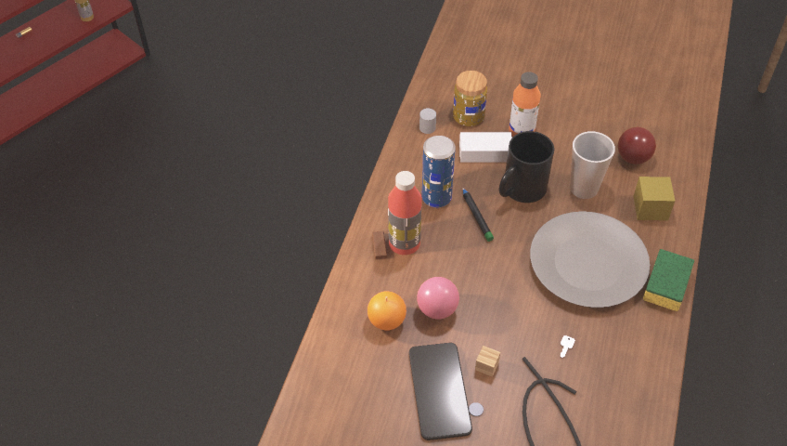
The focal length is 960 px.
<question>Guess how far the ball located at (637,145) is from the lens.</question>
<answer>1.70 metres</answer>
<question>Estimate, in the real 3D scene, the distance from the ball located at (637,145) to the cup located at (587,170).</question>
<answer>0.13 metres</answer>
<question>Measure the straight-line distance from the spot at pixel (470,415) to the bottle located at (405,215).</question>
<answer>0.33 metres</answer>
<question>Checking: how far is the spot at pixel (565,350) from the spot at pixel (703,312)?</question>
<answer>1.29 metres</answer>
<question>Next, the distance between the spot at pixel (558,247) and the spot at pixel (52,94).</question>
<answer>2.14 metres</answer>
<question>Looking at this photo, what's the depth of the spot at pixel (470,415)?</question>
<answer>1.43 metres</answer>
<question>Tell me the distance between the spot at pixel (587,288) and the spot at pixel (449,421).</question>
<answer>0.33 metres</answer>
